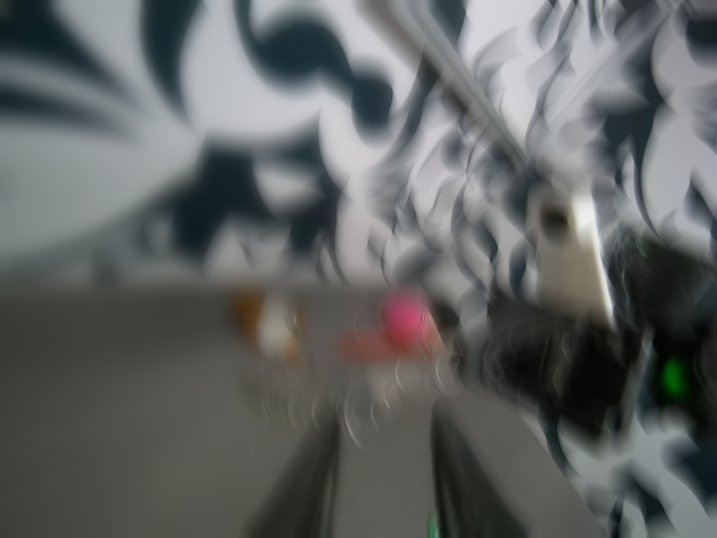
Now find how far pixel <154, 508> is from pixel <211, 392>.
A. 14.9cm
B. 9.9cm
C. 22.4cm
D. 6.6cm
B
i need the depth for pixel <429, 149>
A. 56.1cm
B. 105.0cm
A
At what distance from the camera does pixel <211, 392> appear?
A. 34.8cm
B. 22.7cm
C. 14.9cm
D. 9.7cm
A
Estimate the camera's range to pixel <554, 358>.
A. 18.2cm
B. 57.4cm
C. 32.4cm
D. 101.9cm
A
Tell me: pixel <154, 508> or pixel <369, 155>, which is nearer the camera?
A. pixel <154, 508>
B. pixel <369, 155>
A
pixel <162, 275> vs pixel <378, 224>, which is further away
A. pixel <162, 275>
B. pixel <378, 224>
B
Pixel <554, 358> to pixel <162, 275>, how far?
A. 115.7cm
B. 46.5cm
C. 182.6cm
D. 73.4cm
B
